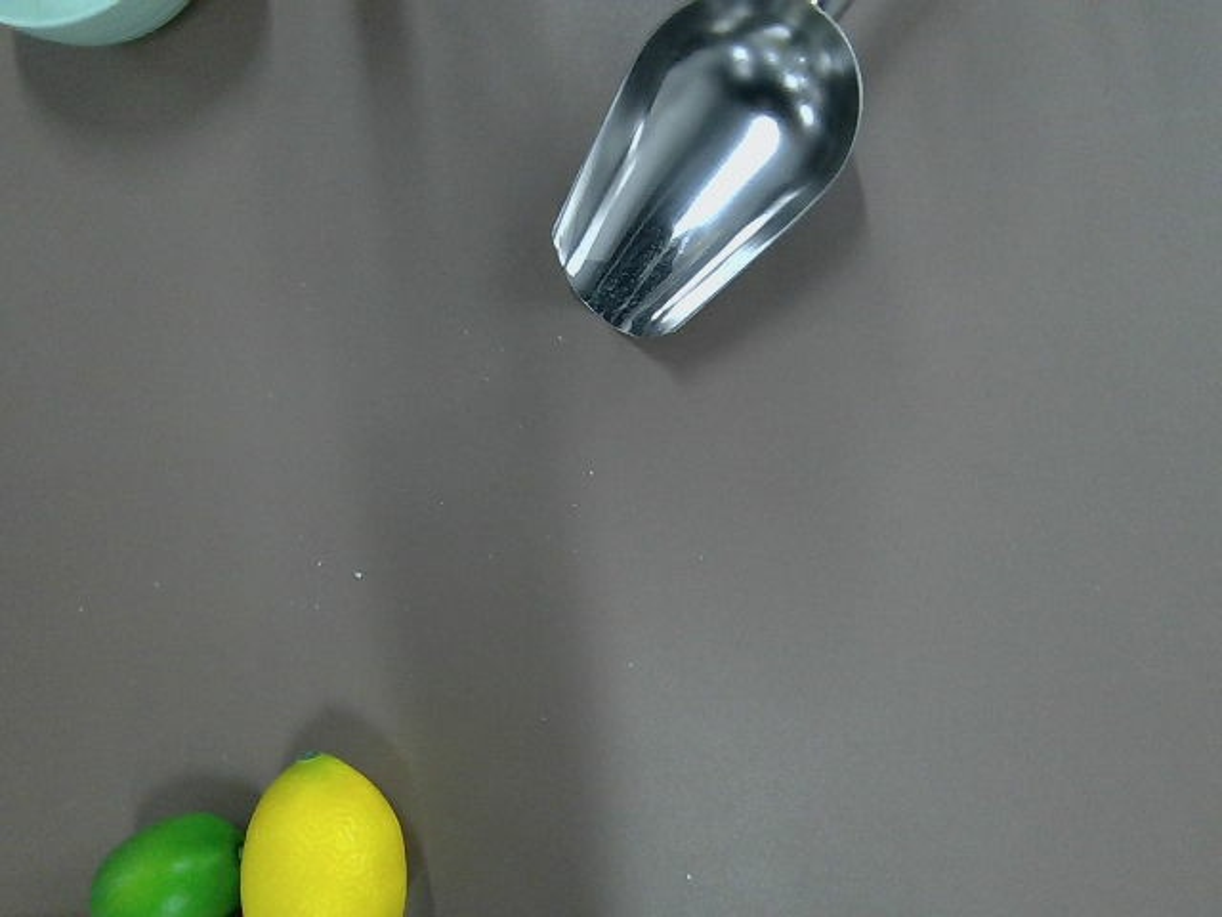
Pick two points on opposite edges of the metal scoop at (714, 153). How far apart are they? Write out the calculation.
True size ≈ 9.5 cm
Edges: (615, 97), (809, 208)
Size in the image = √((809 − 615)² + (208 − 97)²) = 224 px
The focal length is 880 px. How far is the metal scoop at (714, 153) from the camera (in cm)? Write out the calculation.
Distance from the camera = focal length × true size ÷ size in the image = 880 × 9.5 ÷ 224 = 37.3 cm
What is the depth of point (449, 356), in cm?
41.2
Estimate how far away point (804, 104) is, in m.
0.369
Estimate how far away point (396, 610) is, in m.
0.410
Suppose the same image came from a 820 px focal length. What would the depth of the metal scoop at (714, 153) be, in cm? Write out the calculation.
Distance from the camera = focal length × true size ÷ size in the image = 820 × 9.5 ÷ 224 = 34.8 cm
